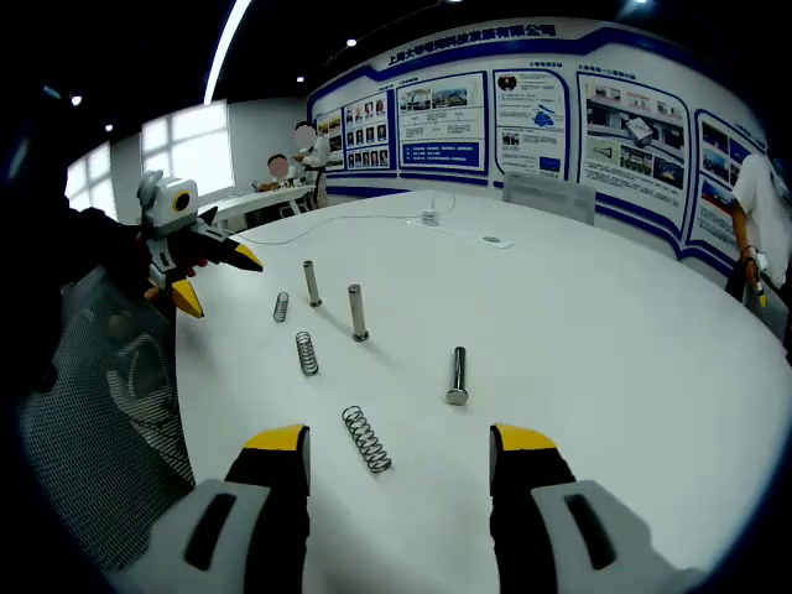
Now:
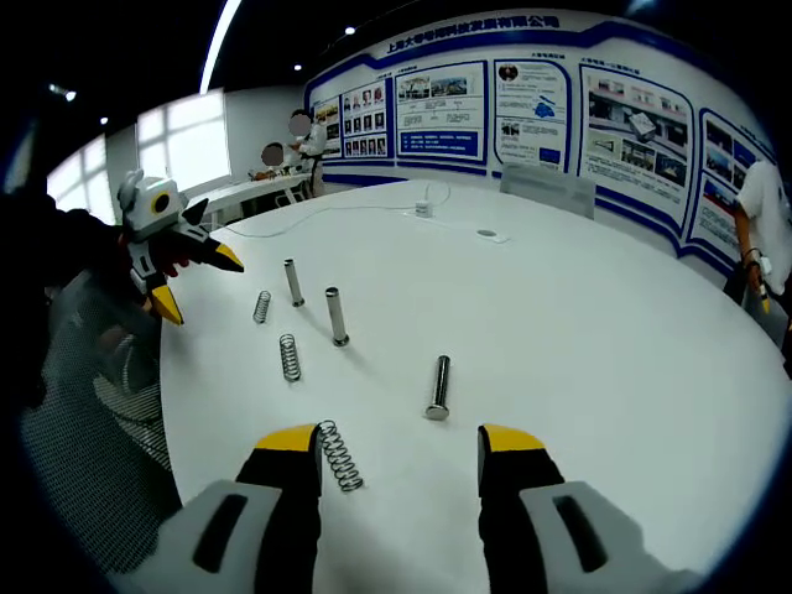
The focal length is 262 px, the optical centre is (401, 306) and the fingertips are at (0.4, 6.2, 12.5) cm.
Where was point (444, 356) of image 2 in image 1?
[460, 347]
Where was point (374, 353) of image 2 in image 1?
[393, 347]
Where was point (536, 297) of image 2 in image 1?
[540, 297]
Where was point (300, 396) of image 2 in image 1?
[317, 389]
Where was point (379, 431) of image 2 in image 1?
[402, 416]
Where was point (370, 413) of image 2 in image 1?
[393, 401]
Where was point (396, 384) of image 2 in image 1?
[415, 373]
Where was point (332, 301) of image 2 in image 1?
[354, 297]
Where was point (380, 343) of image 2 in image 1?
[397, 338]
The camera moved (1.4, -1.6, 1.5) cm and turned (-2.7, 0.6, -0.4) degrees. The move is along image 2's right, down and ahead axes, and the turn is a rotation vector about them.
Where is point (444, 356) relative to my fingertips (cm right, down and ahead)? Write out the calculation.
Match in image 1: (460, 347)
Lens distortion: small
With the camera's turn undone = (460, 347) rotated by (2.7, -0.6, 0.4) degrees = (457, 335)
Parallax in y = 335 − 356 = -21 px
Pixels from centre = 335 − 306 = 29 px
Depth = (focal length × move down − pixels from centre × move ahead) ÷ parallax = (262 × (-1.6) − 29 × 1.5) ÷ (-21) = (-419.2 − 43.5) ÷ (-21) = -462.7 ÷ (-21) = 22.0 cm
Right of the camera ≈ 3.8 cm
Down from the camera ≈ 4.3 cm
From the fingertips = (right, down, depth) − fingertips = (3.8, 4.3, 22.0) − (0.4, 6.2, 12.5) = (3.4, -1.9, 9.5) cm
Between the fingers? no
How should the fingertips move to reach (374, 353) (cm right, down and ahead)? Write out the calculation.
Match in image 1: (393, 347)
Lens distortion: small
With the camera's turn undone = (393, 347) rotated by (2.7, -0.6, 0.4) degrees = (390, 334)
Parallax in y = 334 − 353 = -19 px
Pixels from centre = 334 − 306 = 28 px
Depth = (focal length × move down − pixels from centre × move ahead) ÷ parallax = (262 × (-1.6) − 28 × 1.5) ÷ (-19) = (-419.2 − 42) ÷ (-19) = -461.2 ÷ (-19) = 24.3 cm
Right of the camera = (x − centre x) × depth ÷ focal length = (374 − 401) × 24.3 ÷ 262 = -2.5 cm
Down from the camera = (y − centre y) × depth ÷ focal length = (353 − 306) × 24.3 ÷ 262 = 4.4 cm
From the fingertips = (right, down, depth) − fingertips = (-2.5, 4.4, 24.3) − (0.4, 6.2, 12.5) = (-2.9, -1.8, 11.8) cm
Between the fingers? no
